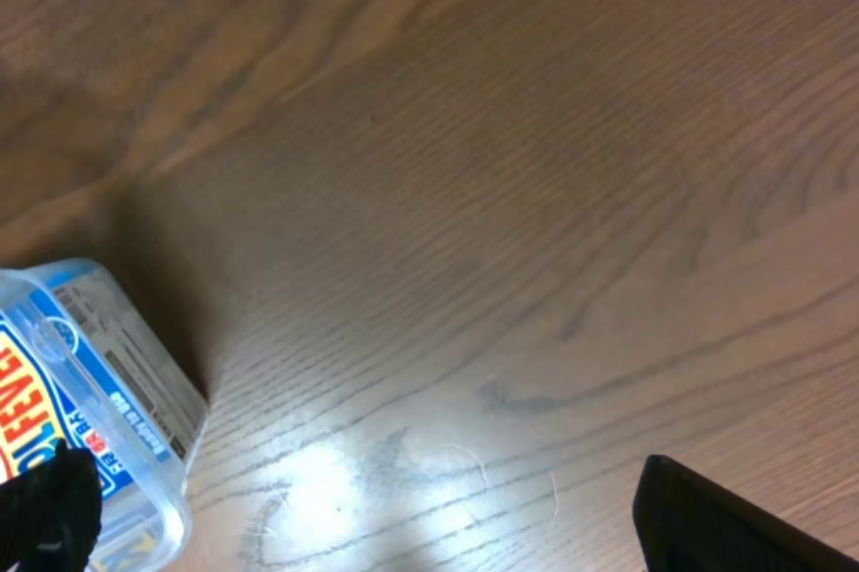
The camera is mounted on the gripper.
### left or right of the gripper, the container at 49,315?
left

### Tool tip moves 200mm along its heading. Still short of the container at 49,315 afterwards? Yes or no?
No

